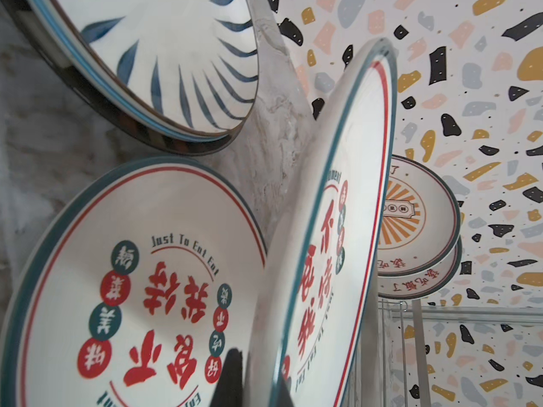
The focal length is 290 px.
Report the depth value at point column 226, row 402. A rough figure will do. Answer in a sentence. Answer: Point column 226, row 402 is at a depth of 69 mm.
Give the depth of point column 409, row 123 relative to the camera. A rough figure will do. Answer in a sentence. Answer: The camera is separated from point column 409, row 123 by 554 mm.
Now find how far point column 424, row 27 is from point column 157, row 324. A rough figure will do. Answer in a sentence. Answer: The distance from point column 157, row 324 to point column 424, row 27 is 518 mm.
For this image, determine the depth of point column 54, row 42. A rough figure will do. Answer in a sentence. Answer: The camera depth at point column 54, row 42 is 128 mm.
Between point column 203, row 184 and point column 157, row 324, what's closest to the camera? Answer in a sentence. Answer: Of point column 203, row 184 and point column 157, row 324, the one in front from the camera's view is point column 157, row 324.
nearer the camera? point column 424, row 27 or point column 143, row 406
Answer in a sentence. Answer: When point column 424, row 27 and point column 143, row 406 are compared by distance to the camera, the closer is point column 143, row 406.
